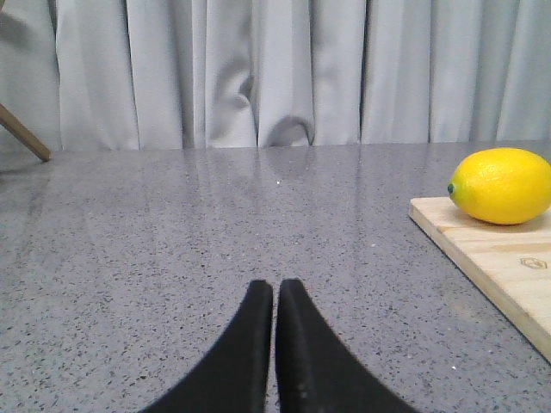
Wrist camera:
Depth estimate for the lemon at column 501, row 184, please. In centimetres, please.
approximately 33.2 cm
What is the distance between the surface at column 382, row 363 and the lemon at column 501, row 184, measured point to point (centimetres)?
approximately 18.1 cm
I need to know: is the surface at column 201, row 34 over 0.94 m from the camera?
no
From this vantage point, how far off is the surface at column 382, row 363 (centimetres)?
approximately 23.4 cm
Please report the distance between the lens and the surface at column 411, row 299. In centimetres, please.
approximately 29.0 cm
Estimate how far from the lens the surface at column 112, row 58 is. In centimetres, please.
approximately 67.0 cm
